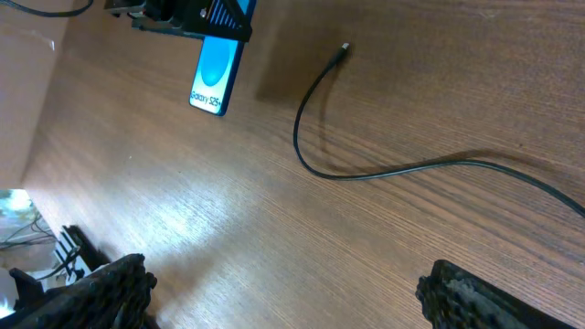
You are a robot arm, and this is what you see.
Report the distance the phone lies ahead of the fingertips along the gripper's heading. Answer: 26.6 cm
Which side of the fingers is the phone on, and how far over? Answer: Left by 7.4 cm
